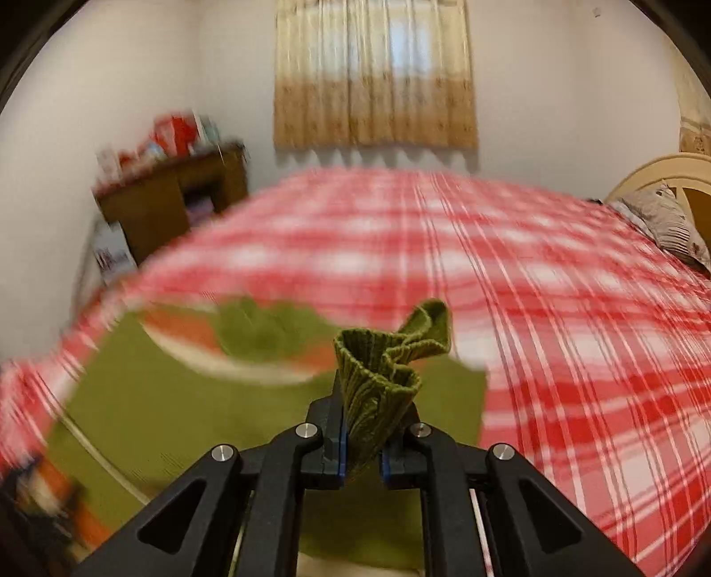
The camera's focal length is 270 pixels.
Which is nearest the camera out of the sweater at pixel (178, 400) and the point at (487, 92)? The sweater at pixel (178, 400) is closer.
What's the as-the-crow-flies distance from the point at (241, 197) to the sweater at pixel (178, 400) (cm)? That's roughly 210.4 centimetres.
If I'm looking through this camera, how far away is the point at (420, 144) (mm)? Looks like 1668 millimetres.
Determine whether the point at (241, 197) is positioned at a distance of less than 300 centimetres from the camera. yes
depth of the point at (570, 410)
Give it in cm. About 15.9 centimetres from the camera.
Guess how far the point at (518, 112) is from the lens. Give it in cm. Estimated at 134.5 centimetres.
